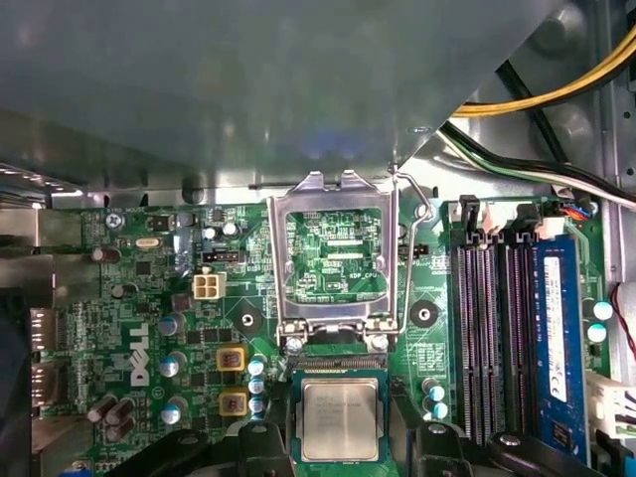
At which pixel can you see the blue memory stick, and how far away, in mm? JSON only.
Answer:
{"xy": [561, 397], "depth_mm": 144}

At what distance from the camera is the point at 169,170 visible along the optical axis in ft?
0.463

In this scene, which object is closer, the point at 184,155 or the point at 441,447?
the point at 441,447

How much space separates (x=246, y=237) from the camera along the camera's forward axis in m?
0.168

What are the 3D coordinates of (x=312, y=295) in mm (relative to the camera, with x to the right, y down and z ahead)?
(-2, 22, 168)

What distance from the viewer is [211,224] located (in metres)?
0.168

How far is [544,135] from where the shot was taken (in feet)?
0.590

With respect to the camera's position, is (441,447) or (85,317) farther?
(85,317)

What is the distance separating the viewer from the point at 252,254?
168mm

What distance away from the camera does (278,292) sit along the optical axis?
6.06 inches

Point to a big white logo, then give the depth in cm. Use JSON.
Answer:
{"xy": [139, 356], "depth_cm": 16.6}

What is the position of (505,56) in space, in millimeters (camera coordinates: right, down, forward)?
(32, -32, 66)

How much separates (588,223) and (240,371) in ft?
0.537

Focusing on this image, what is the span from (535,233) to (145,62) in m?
0.148

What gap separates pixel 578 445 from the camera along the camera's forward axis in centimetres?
13.7

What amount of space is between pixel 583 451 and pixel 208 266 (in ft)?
0.508

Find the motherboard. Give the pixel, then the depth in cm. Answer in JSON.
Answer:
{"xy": [129, 248], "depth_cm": 16.8}

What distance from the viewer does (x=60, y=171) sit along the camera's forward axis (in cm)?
13.6

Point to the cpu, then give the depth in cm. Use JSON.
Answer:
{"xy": [340, 419], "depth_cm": 14.8}

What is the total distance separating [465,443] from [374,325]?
0.212 feet

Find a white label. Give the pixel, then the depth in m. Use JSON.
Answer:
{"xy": [555, 329], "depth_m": 0.148}

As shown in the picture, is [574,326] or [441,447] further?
[574,326]
